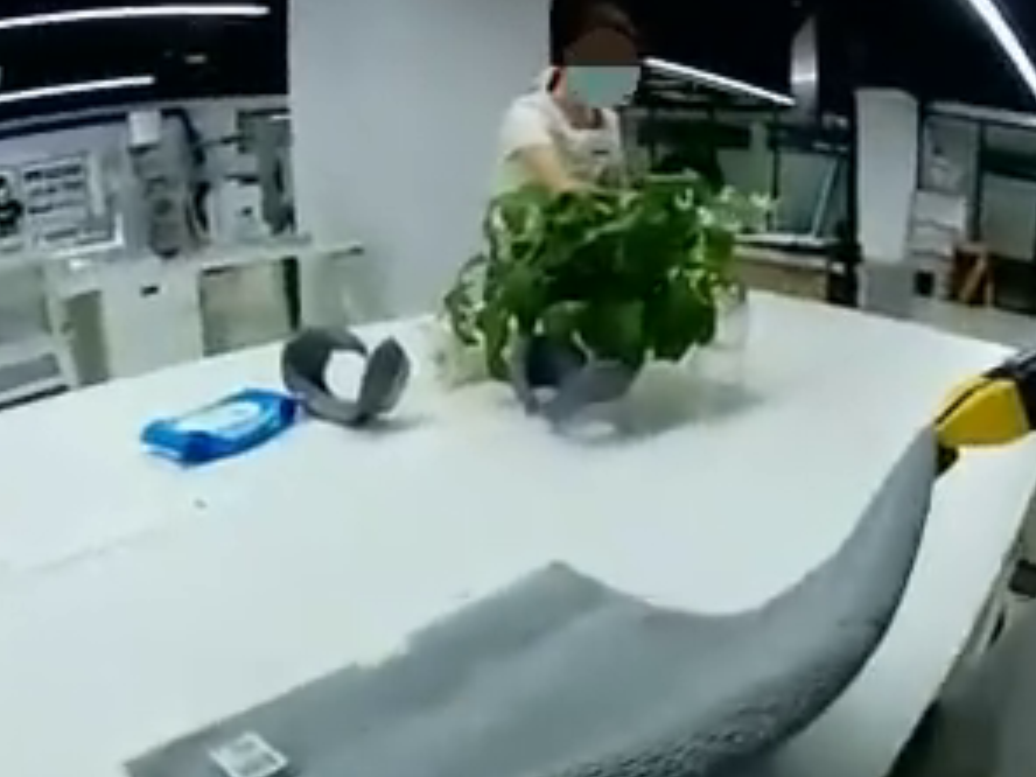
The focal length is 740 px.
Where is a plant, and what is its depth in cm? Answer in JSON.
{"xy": [614, 274], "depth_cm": 84.2}
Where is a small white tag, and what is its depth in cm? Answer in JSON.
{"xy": [250, 757], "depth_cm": 36.5}
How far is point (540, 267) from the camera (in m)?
0.877
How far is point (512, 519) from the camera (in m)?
0.646
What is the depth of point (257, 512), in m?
0.658
